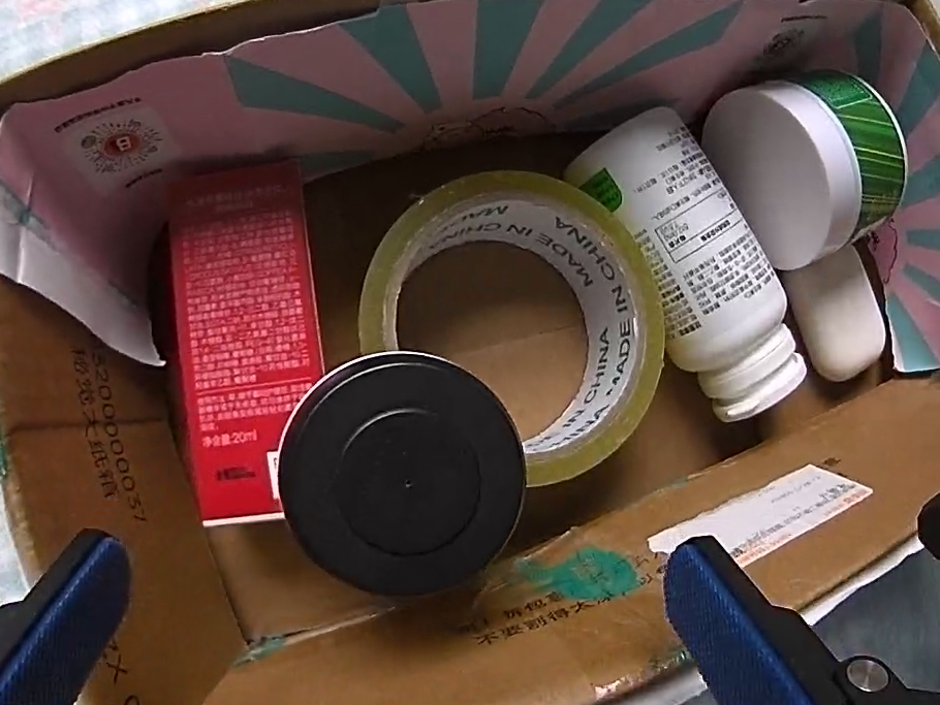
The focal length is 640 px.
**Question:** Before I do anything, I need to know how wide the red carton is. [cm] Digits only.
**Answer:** 4.2

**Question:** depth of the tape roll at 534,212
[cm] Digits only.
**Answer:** 19.9

